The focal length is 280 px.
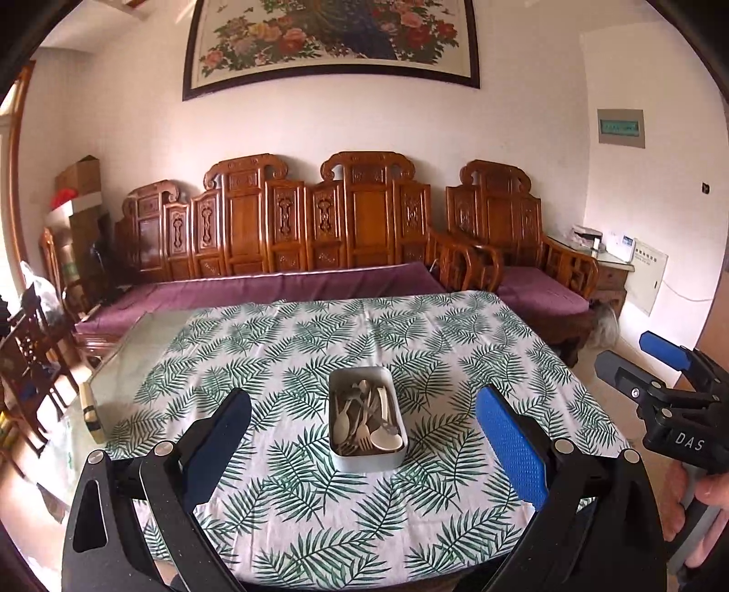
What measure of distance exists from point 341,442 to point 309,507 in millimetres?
131

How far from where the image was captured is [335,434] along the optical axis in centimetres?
45.5

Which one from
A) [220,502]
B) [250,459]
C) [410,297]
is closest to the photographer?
[220,502]

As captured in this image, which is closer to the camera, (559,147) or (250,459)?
(250,459)

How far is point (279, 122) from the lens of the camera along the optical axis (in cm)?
126.4

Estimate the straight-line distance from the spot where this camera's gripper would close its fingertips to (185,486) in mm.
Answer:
91

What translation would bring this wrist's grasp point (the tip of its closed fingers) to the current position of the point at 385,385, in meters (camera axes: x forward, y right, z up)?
(0.434, 0.045, -0.121)

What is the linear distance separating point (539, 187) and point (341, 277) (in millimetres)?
1481

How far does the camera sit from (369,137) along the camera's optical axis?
53.34 inches

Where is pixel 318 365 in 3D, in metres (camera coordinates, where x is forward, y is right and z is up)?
(0.642, -0.107, -0.129)

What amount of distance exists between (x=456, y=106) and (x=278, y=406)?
5.744 feet

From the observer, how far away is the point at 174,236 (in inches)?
54.99

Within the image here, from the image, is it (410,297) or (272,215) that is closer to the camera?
(410,297)

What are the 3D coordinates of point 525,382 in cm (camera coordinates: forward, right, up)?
(56.5, 37.9, -17.0)

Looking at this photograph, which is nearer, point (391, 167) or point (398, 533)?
point (398, 533)

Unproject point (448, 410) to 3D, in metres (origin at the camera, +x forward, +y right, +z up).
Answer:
(0.513, 0.166, -0.199)

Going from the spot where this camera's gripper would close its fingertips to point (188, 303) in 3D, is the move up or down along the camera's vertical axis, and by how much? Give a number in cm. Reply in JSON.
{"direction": "up", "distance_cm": 6.5}

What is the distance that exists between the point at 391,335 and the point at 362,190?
100.2cm

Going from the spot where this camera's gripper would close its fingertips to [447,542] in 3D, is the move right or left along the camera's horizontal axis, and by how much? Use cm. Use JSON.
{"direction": "right", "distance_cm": 11.7}

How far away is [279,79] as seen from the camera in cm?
113.7

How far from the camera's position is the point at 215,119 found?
46.91 inches

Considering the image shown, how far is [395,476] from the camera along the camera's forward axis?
15.45 inches

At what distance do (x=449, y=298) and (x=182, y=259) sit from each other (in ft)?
4.965

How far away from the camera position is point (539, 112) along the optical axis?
1273 millimetres

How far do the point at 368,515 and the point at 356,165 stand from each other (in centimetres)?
152.1

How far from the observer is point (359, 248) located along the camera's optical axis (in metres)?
1.520

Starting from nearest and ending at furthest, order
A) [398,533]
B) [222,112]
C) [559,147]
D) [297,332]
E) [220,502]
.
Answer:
1. [398,533]
2. [220,502]
3. [297,332]
4. [222,112]
5. [559,147]
